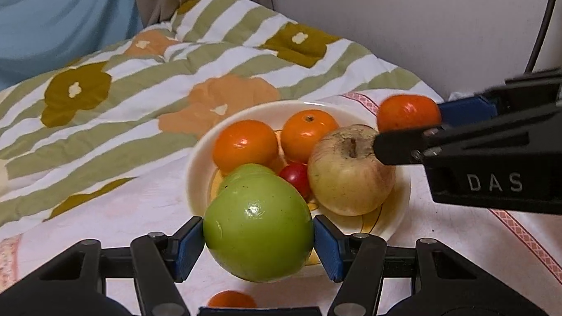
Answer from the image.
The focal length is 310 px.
Q: I want to know how far the small red fruit near (295, 172) is from the camera. Use mm.
A: 258
Q: Determine the physical width of the green apple near (258, 230). Use mm.
A: 49
Q: Tell me the distance from the viewpoint to the green apple near (258, 230). Use mm.
A: 126
